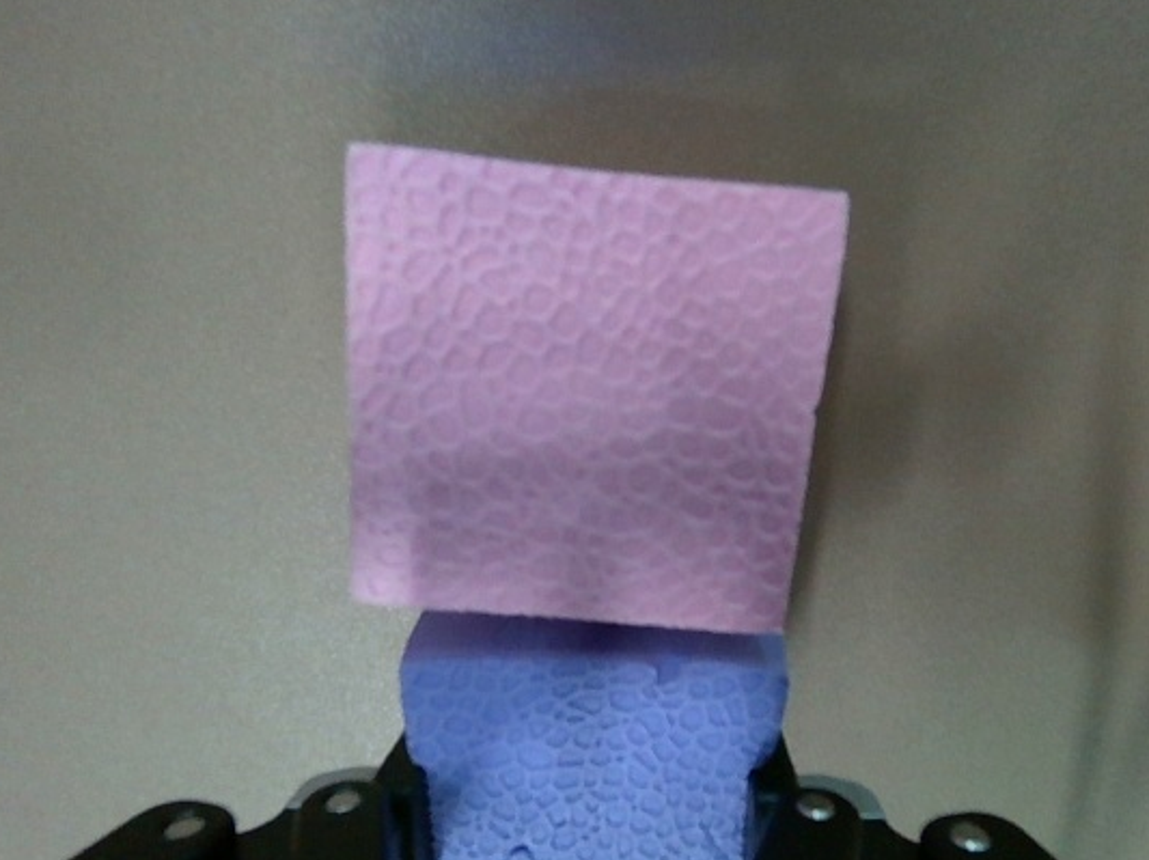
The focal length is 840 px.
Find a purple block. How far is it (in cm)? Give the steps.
Pixel: (589, 755)
Opposite edges: (430, 782), (746, 782)
Size in the image = 746 - 430 = 316 px
Physical size ~ 4.7 cm
Depth = focal length * physical size / size in the image = 840 * 4.7 / 316 = 12.5 cm
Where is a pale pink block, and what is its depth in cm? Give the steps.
Pixel: (589, 348)
Opposite edges: (349, 371), (813, 419)
Size in the image = sqrt((813 - 349)**2 + (419 - 371)**2) = 466 px
Physical size ~ 5.8 cm
Depth = focal length * physical size / size in the image = 840 * 5.8 / 466 = 10.5 cm
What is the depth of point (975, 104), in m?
0.153
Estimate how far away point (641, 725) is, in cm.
12.2
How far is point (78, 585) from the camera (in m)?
0.176
